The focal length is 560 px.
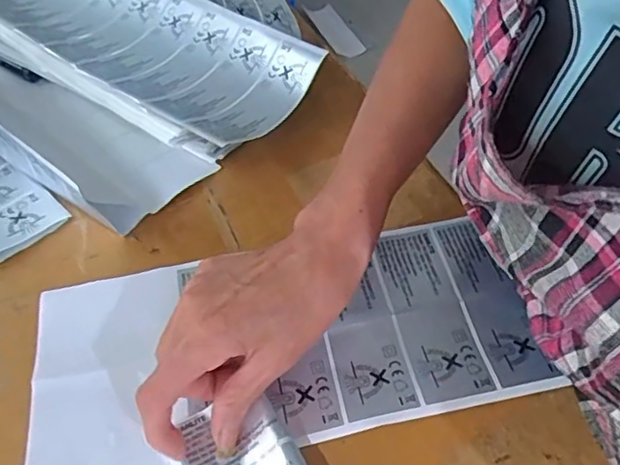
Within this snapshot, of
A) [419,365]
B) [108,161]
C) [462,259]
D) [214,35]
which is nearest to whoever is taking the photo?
[419,365]

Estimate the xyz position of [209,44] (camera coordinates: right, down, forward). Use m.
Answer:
(-0.084, -0.157, 0.478)

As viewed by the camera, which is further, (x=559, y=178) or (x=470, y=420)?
(x=470, y=420)

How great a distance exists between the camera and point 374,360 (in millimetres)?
322

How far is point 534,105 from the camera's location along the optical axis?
215 mm

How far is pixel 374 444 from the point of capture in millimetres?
288

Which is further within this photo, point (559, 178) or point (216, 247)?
point (216, 247)

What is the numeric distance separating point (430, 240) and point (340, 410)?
0.13 m

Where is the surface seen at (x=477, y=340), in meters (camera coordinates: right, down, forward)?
(0.097, 0.063, 0.324)

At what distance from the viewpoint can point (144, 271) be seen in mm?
359

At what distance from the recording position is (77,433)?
0.30 meters

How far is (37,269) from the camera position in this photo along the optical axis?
37.4 centimetres

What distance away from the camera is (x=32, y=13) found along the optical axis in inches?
20.81

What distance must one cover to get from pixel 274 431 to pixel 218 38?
32.9cm

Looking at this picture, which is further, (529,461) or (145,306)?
(145,306)

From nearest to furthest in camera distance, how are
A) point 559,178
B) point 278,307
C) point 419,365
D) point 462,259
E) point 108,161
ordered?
point 559,178
point 278,307
point 419,365
point 462,259
point 108,161

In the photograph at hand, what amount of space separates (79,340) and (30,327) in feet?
0.12

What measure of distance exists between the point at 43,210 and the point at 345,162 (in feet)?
0.73

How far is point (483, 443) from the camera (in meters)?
0.29

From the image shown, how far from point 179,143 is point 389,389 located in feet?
0.74

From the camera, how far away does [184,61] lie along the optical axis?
0.48m

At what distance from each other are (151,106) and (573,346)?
326mm

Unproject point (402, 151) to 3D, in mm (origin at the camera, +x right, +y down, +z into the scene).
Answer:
(53, -47, 327)
